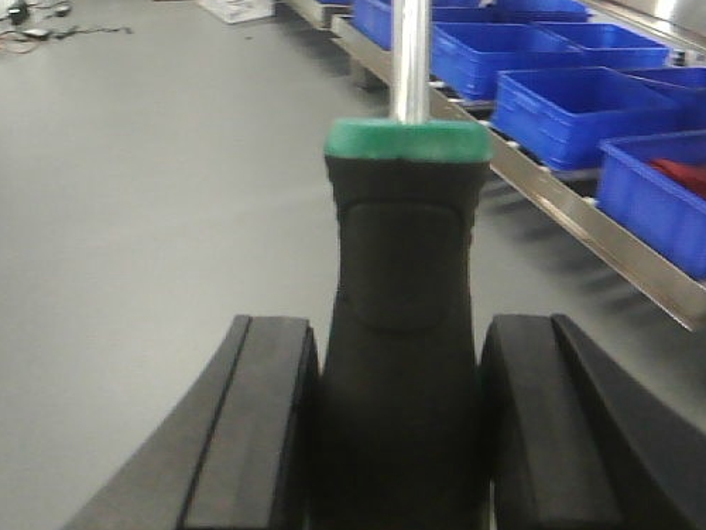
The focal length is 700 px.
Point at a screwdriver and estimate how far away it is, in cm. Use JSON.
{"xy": [400, 475], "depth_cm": 10.4}
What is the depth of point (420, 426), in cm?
10.4
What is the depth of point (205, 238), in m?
2.09
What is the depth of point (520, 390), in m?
0.10
